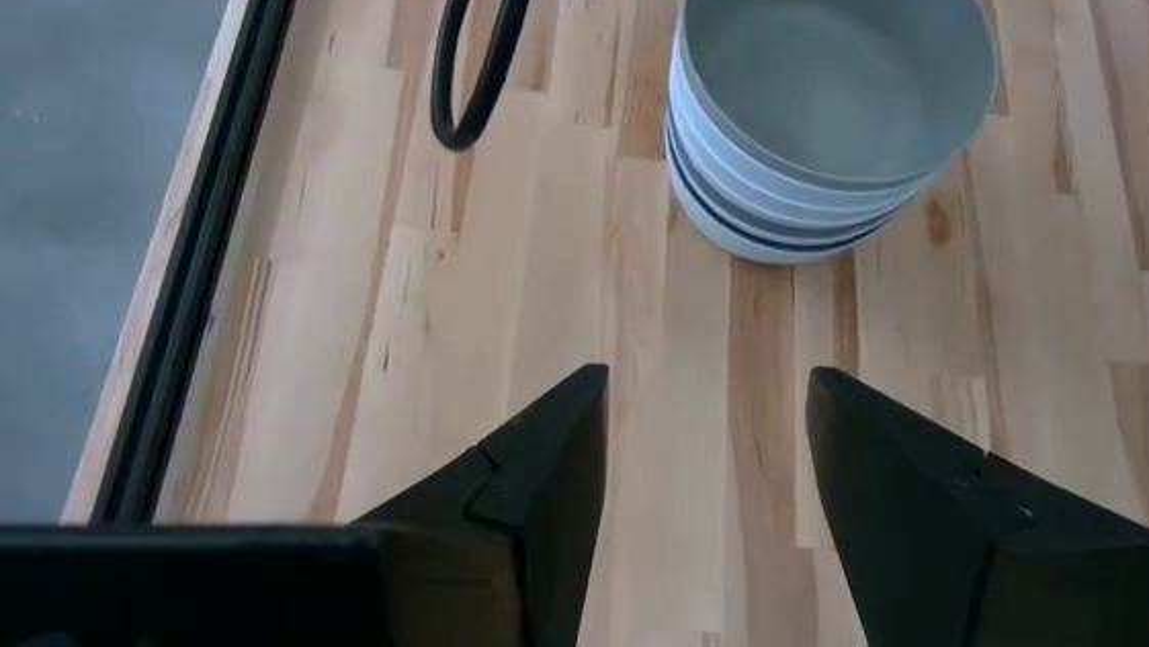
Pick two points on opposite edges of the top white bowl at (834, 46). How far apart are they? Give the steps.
Actual span ≈ 16.3 cm
Opposite edges: (682, 10), (991, 97)
Span in pixels = √((991 − 682)² + (97 − 10)²) = 321 px
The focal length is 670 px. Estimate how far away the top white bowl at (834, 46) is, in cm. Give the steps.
Distance from the camera = focal length × actual span ÷ span in pixels = 670 × 16.3 ÷ 321 = 34.0 cm
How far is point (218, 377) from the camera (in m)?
0.389
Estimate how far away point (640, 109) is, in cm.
48.0
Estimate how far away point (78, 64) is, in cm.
136.4
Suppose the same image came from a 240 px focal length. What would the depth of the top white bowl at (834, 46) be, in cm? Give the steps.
Distance from the camera = focal length × actual span ÷ span in pixels = 240 × 16.3 ÷ 321 = 12.2 cm
